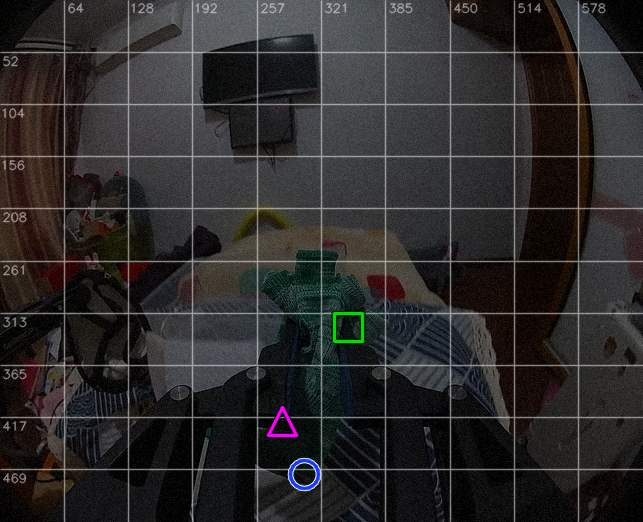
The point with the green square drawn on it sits 10.3cm from the camera.
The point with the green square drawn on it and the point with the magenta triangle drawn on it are 5.1cm apart.
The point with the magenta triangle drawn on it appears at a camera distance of 6.2cm.
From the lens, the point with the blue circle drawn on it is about 7.8cm away.
